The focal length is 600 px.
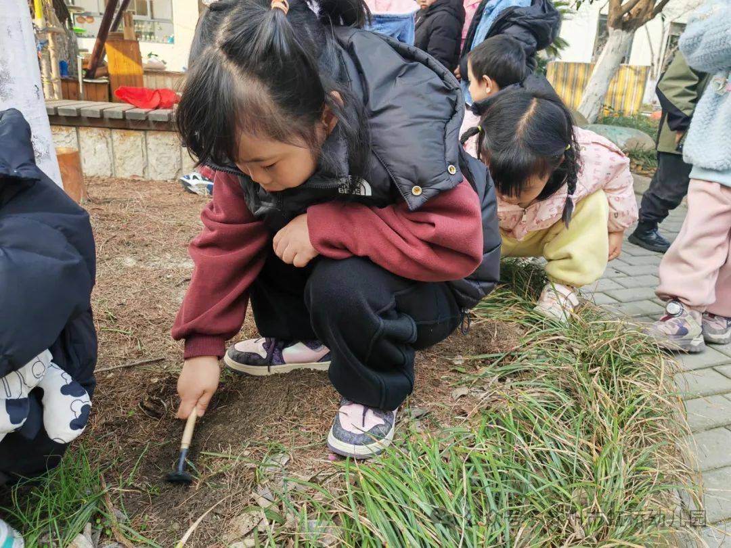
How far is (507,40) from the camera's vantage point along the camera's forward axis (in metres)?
3.35

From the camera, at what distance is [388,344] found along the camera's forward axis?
1481mm

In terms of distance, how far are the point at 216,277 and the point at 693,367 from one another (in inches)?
79.4

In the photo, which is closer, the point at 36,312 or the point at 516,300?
the point at 36,312

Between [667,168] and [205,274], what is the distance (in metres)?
3.51

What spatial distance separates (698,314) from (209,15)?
7.84 feet

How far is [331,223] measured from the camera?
143 cm

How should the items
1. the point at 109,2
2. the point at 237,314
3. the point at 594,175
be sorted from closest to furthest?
the point at 237,314 < the point at 594,175 < the point at 109,2

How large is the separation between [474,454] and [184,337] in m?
0.82

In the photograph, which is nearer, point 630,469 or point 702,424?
point 630,469

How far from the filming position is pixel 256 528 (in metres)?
1.26

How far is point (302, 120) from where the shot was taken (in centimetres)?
123

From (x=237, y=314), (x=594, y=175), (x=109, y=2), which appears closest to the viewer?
(x=237, y=314)

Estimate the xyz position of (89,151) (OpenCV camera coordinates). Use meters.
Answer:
(-2.06, -0.91, 4.43)

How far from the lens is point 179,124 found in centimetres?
122

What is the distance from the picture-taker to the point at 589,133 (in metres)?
2.63

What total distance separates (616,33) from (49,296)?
7.66 meters

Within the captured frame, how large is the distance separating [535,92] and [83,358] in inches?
72.9

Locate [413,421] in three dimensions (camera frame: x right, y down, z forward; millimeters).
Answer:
(133, 405, 1630)

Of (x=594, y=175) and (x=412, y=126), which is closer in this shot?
(x=412, y=126)

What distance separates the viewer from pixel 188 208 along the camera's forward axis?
3812 millimetres

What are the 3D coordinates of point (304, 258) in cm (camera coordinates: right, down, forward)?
(-15, -4, 146)

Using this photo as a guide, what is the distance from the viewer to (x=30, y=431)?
46.5 inches
